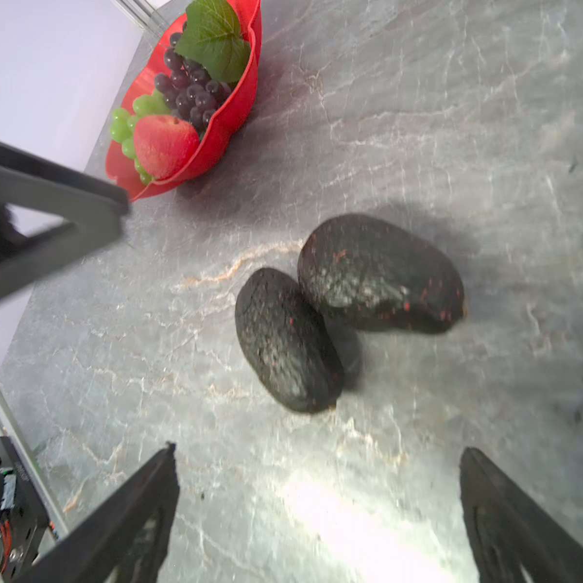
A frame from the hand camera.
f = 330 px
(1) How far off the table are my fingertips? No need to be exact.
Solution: 10 centimetres
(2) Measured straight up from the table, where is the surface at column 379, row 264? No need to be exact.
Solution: 5 centimetres
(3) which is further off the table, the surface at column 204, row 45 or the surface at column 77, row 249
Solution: The surface at column 77, row 249
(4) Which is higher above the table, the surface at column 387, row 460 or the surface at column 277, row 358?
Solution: The surface at column 277, row 358
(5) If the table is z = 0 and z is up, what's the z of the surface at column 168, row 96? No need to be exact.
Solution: 5 centimetres
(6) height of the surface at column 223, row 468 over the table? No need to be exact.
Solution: 0 centimetres
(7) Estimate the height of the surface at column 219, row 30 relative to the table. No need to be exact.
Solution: 5 centimetres
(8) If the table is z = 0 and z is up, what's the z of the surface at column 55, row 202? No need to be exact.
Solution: 15 centimetres
